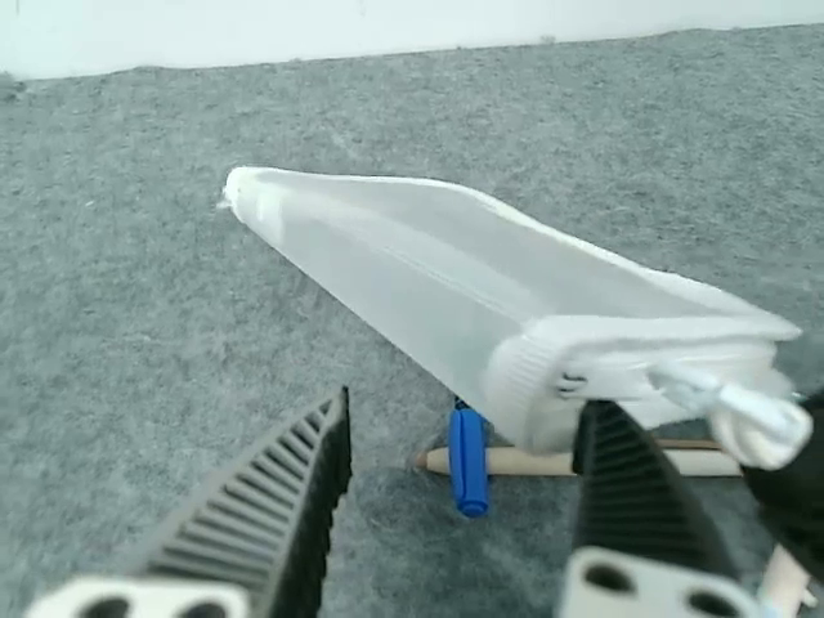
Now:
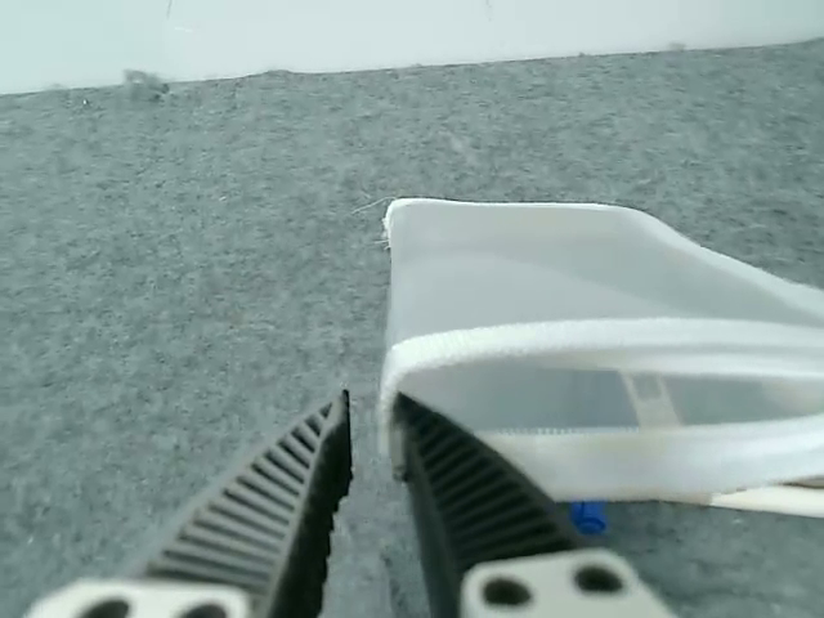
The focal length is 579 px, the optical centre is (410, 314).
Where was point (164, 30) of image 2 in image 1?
[16, 27]
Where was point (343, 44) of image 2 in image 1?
[214, 38]
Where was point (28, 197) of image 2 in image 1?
out of view
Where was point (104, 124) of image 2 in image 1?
out of view
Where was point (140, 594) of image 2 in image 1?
on the gripper
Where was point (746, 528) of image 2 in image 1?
hidden
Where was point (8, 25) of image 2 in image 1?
out of view
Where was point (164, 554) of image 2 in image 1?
on the gripper
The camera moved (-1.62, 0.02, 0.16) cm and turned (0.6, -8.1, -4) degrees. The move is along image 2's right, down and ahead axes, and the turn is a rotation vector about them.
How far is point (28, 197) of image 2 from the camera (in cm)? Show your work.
Match in image 1: out of view, so can't triangulate
Estimated depth: about 39.0 cm
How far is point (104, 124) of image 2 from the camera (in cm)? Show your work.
Match in image 1: out of view, so can't triangulate
Estimated depth: about 42.8 cm
